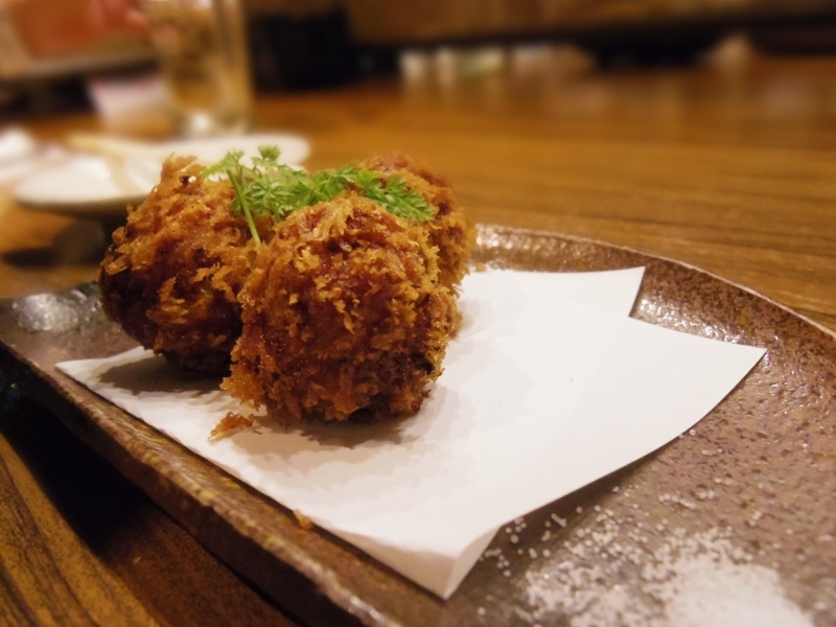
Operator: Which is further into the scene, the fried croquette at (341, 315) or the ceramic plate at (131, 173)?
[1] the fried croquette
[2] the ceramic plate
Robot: 2
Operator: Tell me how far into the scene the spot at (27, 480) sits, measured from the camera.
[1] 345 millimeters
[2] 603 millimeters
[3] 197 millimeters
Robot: 3
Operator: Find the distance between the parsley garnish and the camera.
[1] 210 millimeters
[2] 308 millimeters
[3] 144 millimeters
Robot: 1
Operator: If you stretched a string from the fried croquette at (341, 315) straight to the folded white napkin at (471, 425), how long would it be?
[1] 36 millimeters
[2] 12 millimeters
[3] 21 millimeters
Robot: 1
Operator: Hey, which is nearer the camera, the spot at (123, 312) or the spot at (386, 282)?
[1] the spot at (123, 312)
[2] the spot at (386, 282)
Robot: 2
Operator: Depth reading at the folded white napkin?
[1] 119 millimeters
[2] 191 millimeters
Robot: 2
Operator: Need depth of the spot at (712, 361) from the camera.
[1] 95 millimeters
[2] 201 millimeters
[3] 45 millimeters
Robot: 2
